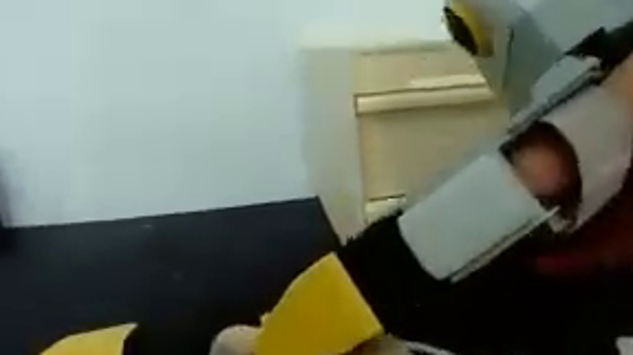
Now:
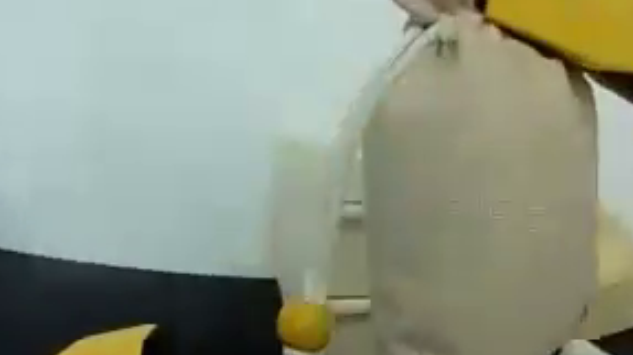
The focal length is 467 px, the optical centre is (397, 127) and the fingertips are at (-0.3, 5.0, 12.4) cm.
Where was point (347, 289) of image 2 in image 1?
[383, 189]
